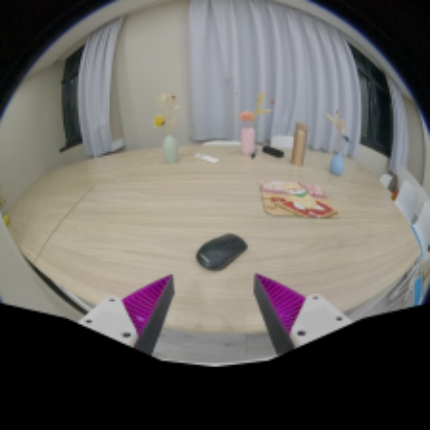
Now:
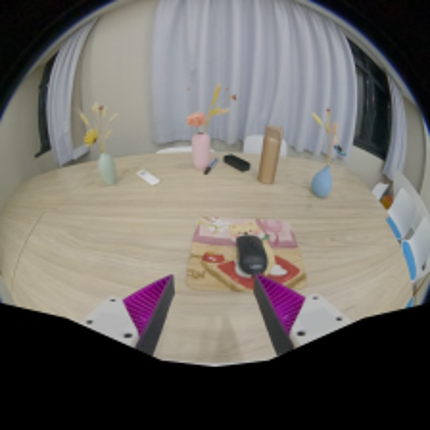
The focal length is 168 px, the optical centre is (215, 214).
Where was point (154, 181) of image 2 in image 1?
[214, 160]
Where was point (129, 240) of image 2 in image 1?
[210, 192]
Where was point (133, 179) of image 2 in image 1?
[192, 159]
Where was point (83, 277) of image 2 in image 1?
[170, 217]
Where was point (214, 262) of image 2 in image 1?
[279, 201]
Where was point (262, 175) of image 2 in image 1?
[294, 159]
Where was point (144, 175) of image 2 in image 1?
[203, 157]
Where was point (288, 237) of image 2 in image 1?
[320, 192]
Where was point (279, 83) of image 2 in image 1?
[297, 91]
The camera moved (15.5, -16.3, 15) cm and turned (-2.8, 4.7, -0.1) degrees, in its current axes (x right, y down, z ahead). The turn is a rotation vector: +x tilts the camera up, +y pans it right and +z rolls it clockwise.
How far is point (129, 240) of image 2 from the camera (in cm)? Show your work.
Same point in image 1: (210, 192)
Lens distortion: too large to triangulate
Estimated depth ≈ 37.7 cm
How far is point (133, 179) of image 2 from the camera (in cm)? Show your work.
Same point in image 1: (192, 159)
Lens distortion: too large to triangulate
Estimated depth ≈ 60.5 cm
